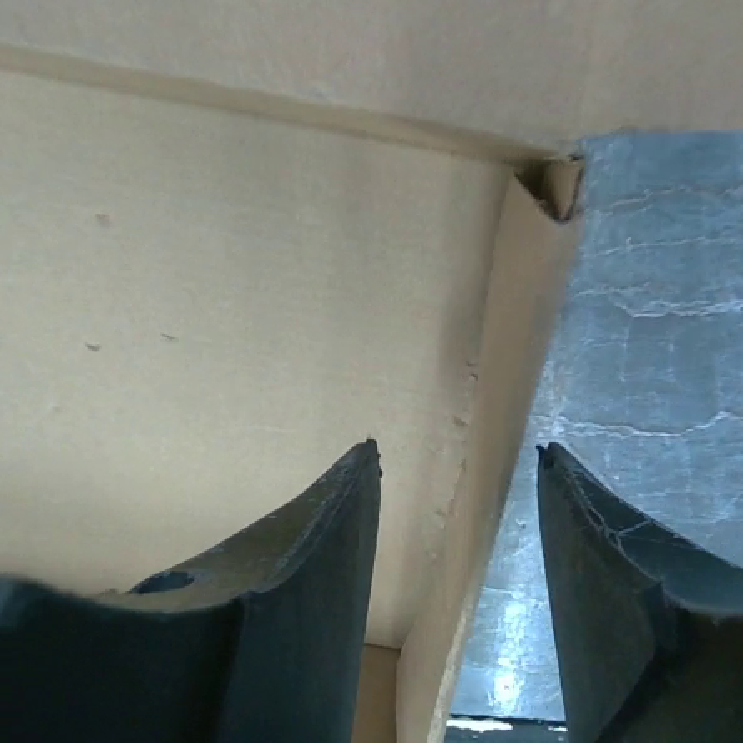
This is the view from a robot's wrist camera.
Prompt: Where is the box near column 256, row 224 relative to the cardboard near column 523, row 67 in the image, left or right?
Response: left

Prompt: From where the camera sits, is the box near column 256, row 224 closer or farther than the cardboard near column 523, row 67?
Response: farther

